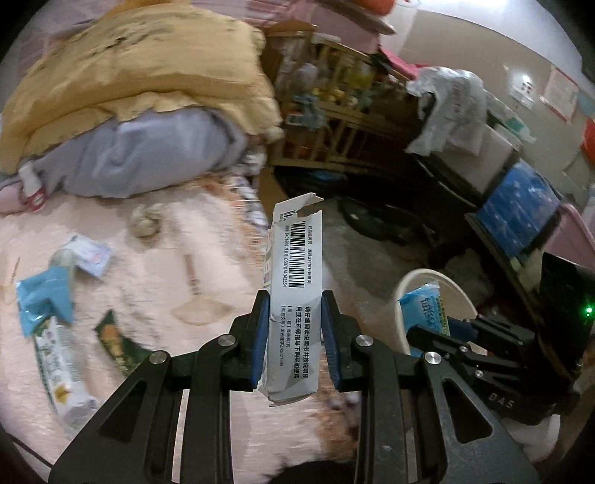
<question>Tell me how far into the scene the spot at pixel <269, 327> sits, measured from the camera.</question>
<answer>Roughly 10.8 centimeters</answer>
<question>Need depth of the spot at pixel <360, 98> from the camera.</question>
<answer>Roughly 87.4 centimeters</answer>
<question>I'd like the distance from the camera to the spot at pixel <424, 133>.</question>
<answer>Roughly 78.8 centimeters</answer>
